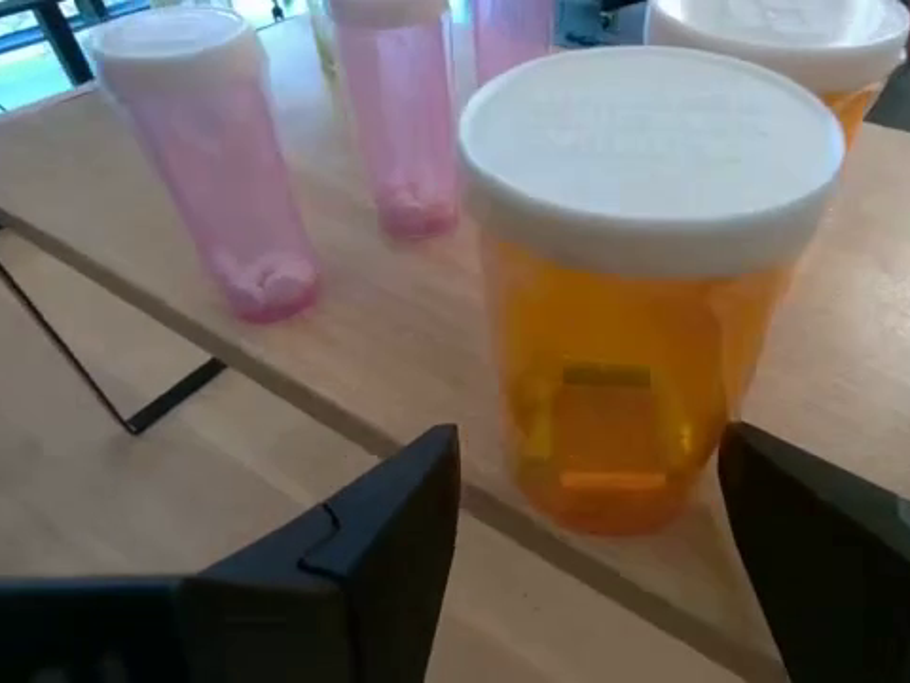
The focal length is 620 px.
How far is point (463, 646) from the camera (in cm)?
23.0
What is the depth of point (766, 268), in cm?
6.7
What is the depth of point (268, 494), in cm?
27.3
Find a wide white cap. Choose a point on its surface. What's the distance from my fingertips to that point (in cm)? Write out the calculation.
Where the fingertips would meet: pixel (600, 448), depth ≈ 10.9 cm
Wide white cap: pixel (173, 48), depth ≈ 10.3 cm
Forward = object depth − fingertip depth = 10.3 − 10.9 = -0.6 cm
Right of the fingertips ≈ -7.3 cm
Down from the fingertips ≈ -6.8 cm
Straight-line distance = √(forward² + right² + down²) = √((-0.6)² + (-7.3)² + (-6.8)²) = 10.0 cm
